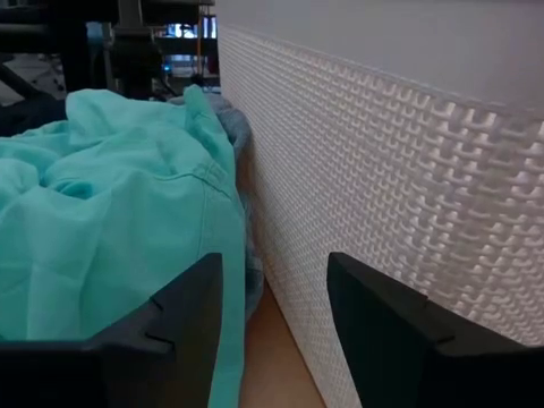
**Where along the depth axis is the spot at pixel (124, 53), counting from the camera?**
It's 59.9 centimeters away.

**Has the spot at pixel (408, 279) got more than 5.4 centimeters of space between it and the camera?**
Yes.

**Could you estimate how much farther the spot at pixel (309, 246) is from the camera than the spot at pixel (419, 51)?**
The spot at pixel (309, 246) is farther by 10.1 centimeters.

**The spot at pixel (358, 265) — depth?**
9.8 centimeters or so.

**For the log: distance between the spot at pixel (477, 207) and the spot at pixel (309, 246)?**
My estimate is 11.1 centimeters.

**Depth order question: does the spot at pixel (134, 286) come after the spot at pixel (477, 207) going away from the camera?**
Yes.

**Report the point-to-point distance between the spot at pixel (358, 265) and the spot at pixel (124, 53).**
Approximately 63.0 centimeters.

